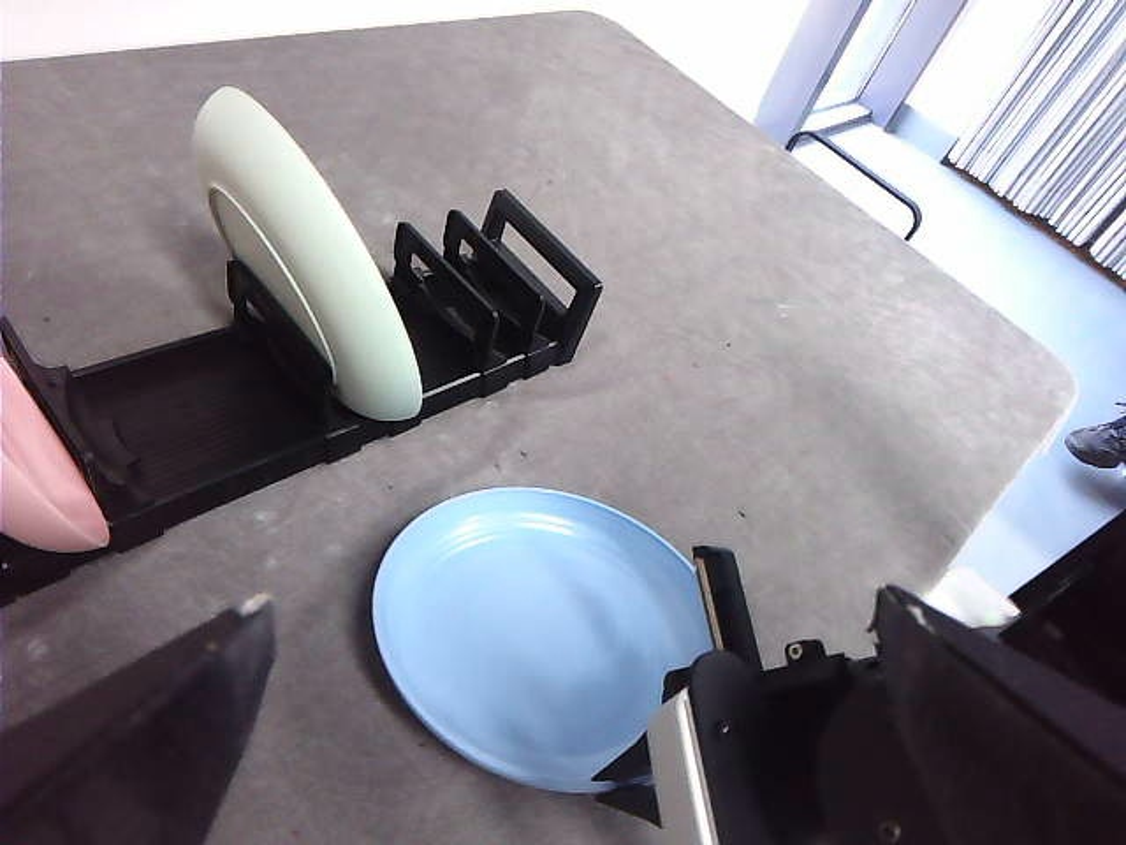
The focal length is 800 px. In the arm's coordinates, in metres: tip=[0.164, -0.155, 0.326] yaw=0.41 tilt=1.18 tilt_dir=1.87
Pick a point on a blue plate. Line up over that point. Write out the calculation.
Blue plate: at (530, 636)
Where the gripper would land: below the image
Gap right in the image ≈ 0.050 m
Gap up in the image ≈ 0.176 m
Image right, in the arm's axes = (cos(yaw), sin(yaw)) = (cos(0.41), sin(0.41)) = (0.917, 0.399)
Image up, in the arm's axes = (-sin(yaw), cos(yaw)) = (-0.399, 0.917)
Move = gap right × image right + gap up × image up = 0.050 × (0.917, 0.399) + 0.176 × (-0.399, 0.917) = (-0.024, 0.181) m
New position = tip + move = (0.164, -0.155) + (-0.024, 0.181) = (0.140, 0.026) m
Length of the move = √((-0.024)² + 0.181²) = 0.183 m
Lined up already (within 0.02 m)? 0.183 ≥ 0.02, so no
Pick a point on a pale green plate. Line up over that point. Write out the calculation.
Pale green plate: at (308, 247)
Where the gripper would land: below the image
Gap right in the image ≈ -0.097 m
Gap up in the image ≈ 0.255 m
Image right, in the arm's axes = (cos(yaw), sin(yaw)) = (cos(0.41), sin(0.41)) = (0.917, 0.399)
Image up, in the arm's axes = (-sin(yaw), cos(yaw)) = (-0.399, 0.917)
Move = gap right × image right + gap up × image up = -0.097 × (0.917, 0.399) + 0.255 × (-0.399, 0.917) = (-0.191, 0.195) m
New position = tip + move = (0.164, -0.155) + (-0.191, 0.195) = (-0.027, 0.040) m
Length of the move = √((-0.191)² + 0.195²) = 0.273 m
Lined up already (within 0.02 m)? 0.273 ≥ 0.02, so no
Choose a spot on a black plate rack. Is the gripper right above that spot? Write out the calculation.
Black plate rack: at (212, 414)
Where the gripper would land: below the image
Gap right in the image ≈ -0.156 m
Gap up in the image ≈ 0.288 m
Image right, in the arm's axes = (cos(yaw), sin(yaw)) = (cos(0.41), sin(0.41)) = (0.917, 0.399)
Image up, in the arm's axes = (-sin(yaw), cos(yaw)) = (-0.399, 0.917)
Move = gap right × image right + gap up × image up = -0.156 × (0.917, 0.399) + 0.288 × (-0.399, 0.917) = (-0.258, 0.202) m
New position = tip + move = (0.164, -0.155) + (-0.258, 0.202) = (-0.094, 0.047) m
Length of the move = √((-0.258)² + 0.202²) = 0.328 m
Lined up (within 0.02 m)? 0.328 ≥ 0.02, so no
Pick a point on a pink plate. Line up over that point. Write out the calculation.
Pink plate: at (34, 474)
Where the gripper would land: below the image
Gap right in the image ≈ -0.175 m
Gap up in the image ≈ 0.147 m
Image right, in the arm's axes = (cos(yaw), sin(yaw)) = (cos(0.41), sin(0.41)) = (0.917, 0.399)
Image up, in the arm's axes = (-sin(yaw), cos(yaw)) = (-0.399, 0.917)
Move = gap right × image right + gap up × image up = -0.175 × (0.917, 0.399) + 0.147 × (-0.399, 0.917) = (-0.219, 0.065) m
New position = tip + move = (0.164, -0.155) + (-0.219, 0.065) = (-0.055, -0.090) m
Length of the move = √((-0.219)² + 0.065²) = 0.228 m
Lined up already (within 0.02 m)? 0.228 ≥ 0.02, so no
